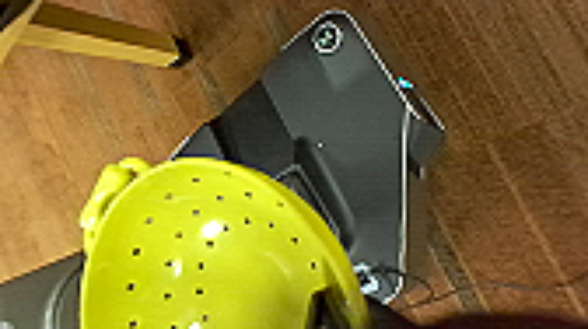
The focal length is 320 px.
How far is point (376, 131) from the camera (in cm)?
56.2
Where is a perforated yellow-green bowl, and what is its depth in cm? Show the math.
Location: (215, 253)
Edge pixels: (85, 243), (337, 243)
Size in the image = 337 - 85 = 252 px
True size ≈ 11.9 cm
Depth = focal length * true size / size in the image = 320 * 11.9 / 252 = 15.1 cm
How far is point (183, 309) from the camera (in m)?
0.161
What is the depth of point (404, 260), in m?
0.553
